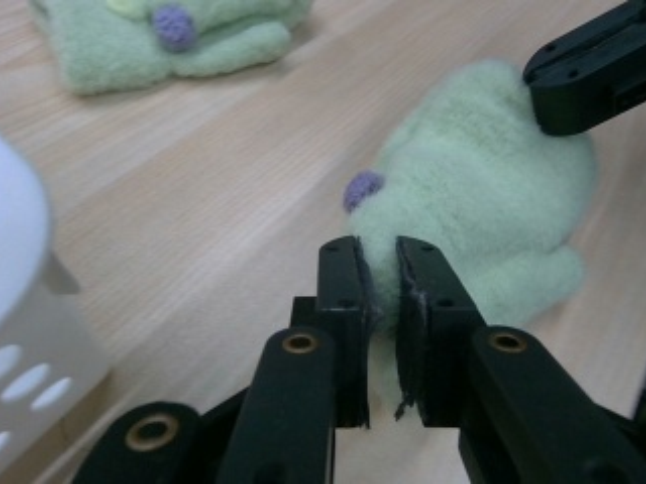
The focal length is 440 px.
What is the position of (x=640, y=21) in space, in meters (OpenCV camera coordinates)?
(0.088, -0.061, 0.117)

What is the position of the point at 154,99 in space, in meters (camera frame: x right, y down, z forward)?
(-0.067, -0.057, 0.178)

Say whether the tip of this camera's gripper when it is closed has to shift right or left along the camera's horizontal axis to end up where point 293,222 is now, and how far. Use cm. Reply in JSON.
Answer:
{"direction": "left", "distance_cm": 2.5}

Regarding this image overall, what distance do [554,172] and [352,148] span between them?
8.0 centimetres

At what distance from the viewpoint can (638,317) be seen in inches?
6.69

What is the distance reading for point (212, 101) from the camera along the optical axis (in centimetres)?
18.3

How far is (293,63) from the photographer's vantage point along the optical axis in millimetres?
203

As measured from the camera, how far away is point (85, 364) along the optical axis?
0.348ft

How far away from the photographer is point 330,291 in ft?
0.276

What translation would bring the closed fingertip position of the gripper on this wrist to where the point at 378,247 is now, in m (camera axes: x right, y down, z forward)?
(0.000, -0.006, 0.003)

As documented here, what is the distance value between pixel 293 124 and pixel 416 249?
0.339ft

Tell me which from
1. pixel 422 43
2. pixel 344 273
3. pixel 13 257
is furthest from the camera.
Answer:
pixel 422 43

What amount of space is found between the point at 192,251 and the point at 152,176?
1.34 inches

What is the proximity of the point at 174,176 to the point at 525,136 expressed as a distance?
0.399 ft

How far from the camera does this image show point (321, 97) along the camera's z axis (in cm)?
19.6

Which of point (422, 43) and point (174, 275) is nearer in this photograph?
point (174, 275)

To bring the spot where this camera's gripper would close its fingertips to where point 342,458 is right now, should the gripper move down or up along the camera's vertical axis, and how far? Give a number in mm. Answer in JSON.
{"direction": "down", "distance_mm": 55}

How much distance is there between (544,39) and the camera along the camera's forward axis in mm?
254

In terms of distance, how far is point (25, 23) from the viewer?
18.5 cm

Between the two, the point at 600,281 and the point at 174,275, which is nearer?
the point at 174,275

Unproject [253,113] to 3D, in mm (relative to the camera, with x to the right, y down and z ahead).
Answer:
(-29, -53, 184)

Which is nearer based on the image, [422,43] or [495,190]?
[495,190]

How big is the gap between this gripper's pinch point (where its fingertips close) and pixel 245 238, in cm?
6.0

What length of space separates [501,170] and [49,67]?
0.574 feet

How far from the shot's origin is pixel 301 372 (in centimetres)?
6.4

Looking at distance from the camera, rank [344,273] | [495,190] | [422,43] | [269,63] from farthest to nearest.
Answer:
[422,43], [269,63], [495,190], [344,273]

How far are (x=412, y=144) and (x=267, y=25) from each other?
93 mm
